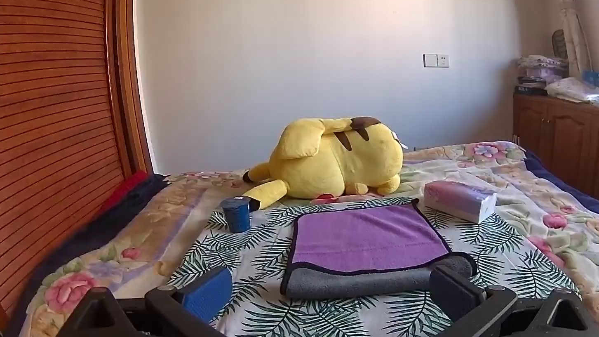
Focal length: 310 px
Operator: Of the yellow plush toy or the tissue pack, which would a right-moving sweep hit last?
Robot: the tissue pack
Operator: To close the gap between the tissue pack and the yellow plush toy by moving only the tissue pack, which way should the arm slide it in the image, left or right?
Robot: left
